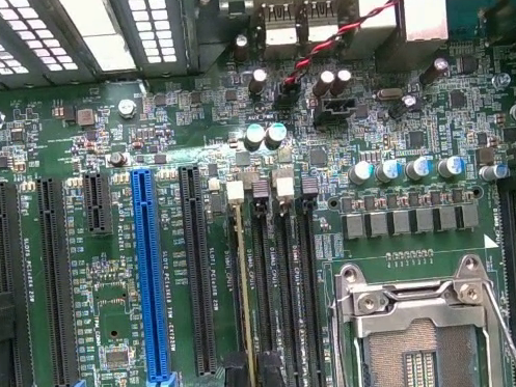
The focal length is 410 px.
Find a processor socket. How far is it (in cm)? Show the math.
Location: (417, 359)
Opposite edges: (334, 360), (502, 349)
Size in pixels = sqrt((502 - 334)^2 + (360 - 349)^2) = 168 px
True size ≈ 7.8 cm
Depth = focal length * true size / size in pixels = 410 * 7.8 / 168 = 19.0 cm
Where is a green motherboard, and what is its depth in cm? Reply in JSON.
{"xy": [115, 301], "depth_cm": 18.3}
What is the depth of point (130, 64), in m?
0.171
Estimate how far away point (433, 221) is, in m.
0.183
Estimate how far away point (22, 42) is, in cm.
14.6
